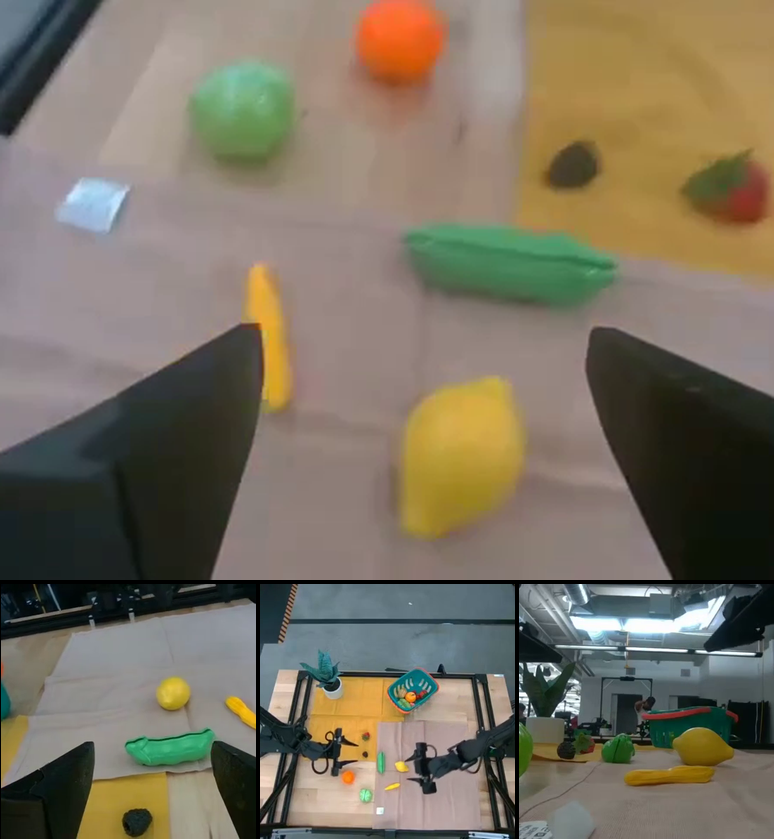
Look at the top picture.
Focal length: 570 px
Prompt: If I wanted my jaws lined up with the lemon at (462, 453), how far would I slide sideways?
Response: 1.9 cm right

Prompt: Tool tip moves 4 cm along its heading. Still short of the lemon at (462, 453) afterwards? Return a boolean.
Response: True

